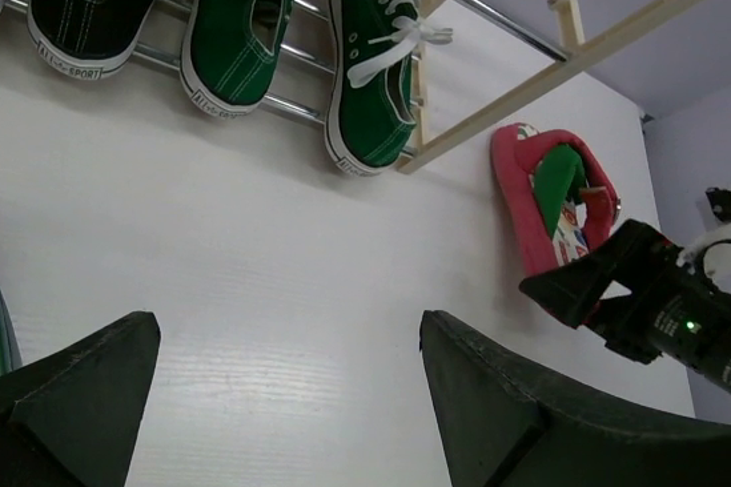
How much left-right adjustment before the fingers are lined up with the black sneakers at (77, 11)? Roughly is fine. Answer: Close to 12 cm to the left.
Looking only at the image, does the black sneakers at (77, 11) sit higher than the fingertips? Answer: Yes.
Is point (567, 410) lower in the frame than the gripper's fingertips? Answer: Yes.
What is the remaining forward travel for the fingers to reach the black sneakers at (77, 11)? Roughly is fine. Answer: Approx. 21 cm.
